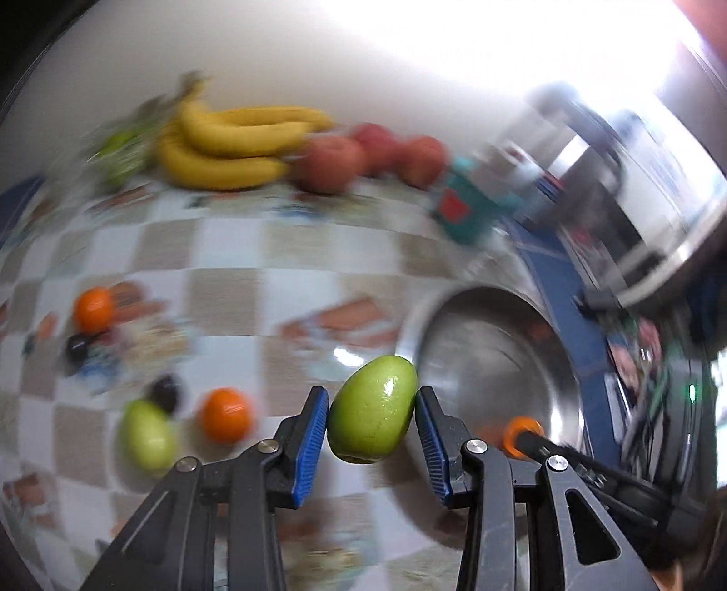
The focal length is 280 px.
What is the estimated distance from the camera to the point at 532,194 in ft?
1.29

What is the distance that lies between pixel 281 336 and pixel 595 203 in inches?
32.20

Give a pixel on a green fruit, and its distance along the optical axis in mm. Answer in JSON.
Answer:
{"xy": [371, 415], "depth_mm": 106}

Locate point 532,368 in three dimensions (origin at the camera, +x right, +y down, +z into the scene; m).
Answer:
(0.187, 0.055, 0.275)

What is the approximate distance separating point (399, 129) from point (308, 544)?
0.50m

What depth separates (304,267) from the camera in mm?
240

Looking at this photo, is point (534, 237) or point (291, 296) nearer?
point (291, 296)

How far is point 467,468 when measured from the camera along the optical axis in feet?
0.23

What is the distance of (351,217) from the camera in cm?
28.9

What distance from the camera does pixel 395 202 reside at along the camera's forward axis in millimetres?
333

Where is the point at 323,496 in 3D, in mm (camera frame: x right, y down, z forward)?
(-31, 122, 164)

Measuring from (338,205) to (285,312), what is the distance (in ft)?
0.49

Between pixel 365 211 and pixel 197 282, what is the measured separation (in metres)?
0.20

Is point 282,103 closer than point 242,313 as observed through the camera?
No

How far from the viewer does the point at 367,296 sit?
24.9 cm

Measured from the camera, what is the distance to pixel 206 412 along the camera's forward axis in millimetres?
144

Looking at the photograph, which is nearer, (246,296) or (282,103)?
(246,296)

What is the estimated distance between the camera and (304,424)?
0.09 m
